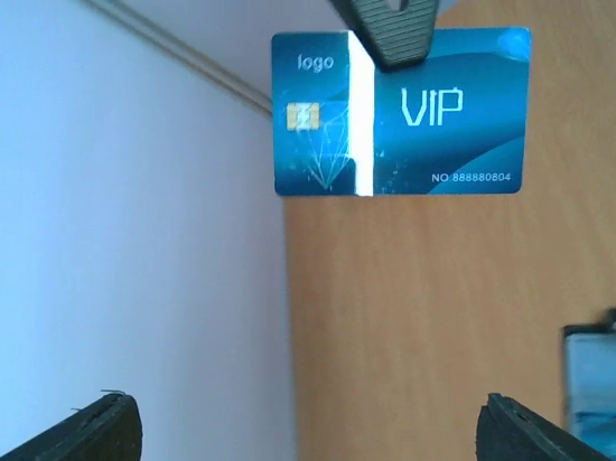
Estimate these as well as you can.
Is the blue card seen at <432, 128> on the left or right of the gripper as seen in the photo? Right.
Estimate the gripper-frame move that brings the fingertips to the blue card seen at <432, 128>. Right by 4.0cm, up by 5.0cm, forward by 8.1cm.
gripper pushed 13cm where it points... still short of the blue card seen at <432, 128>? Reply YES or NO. NO.
